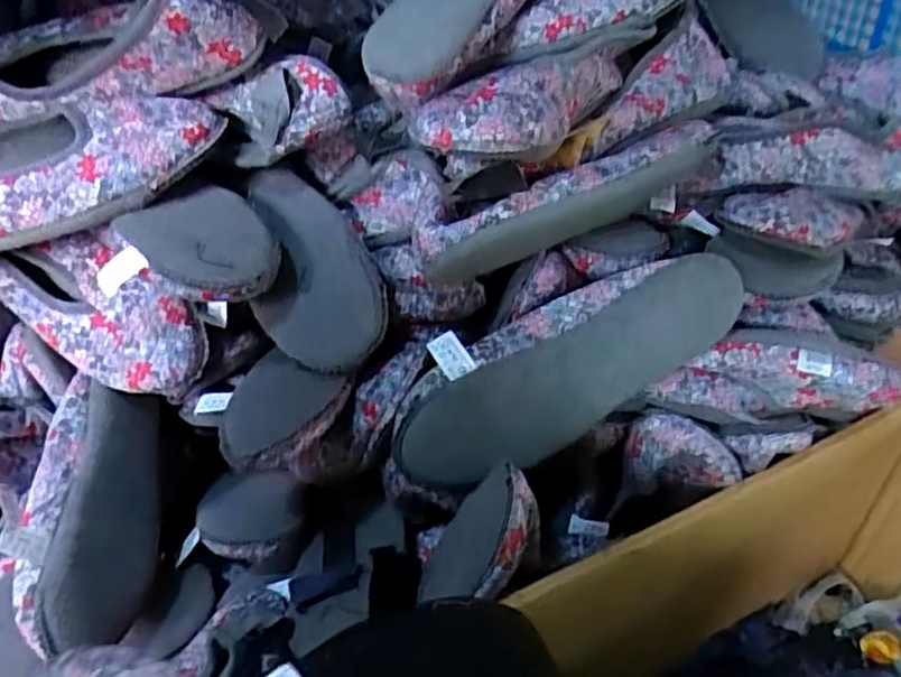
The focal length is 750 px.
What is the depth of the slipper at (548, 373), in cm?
51.9
